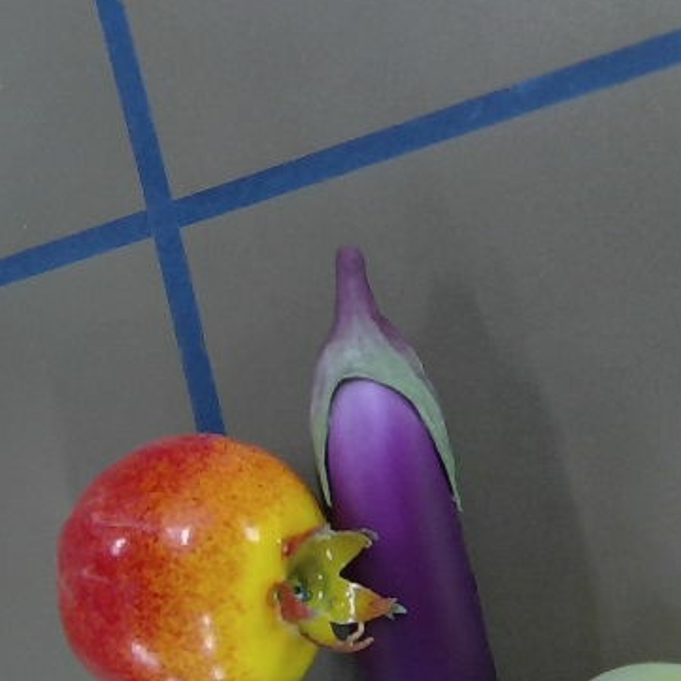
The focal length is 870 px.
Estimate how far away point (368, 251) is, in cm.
28.0
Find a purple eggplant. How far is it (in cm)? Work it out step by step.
Location: (383, 451)
Edge pixels: (335, 523), (458, 503)
Size in pixels = √((458 − 335)² + (523 − 503)²) = 125 px
Actual size ≈ 3.6 cm
Distance from the camera = focal length × actual size ÷ size in pixels = 870 × 3.6 ÷ 125 = 25.1 cm
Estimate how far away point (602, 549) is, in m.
0.255
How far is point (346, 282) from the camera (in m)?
0.260
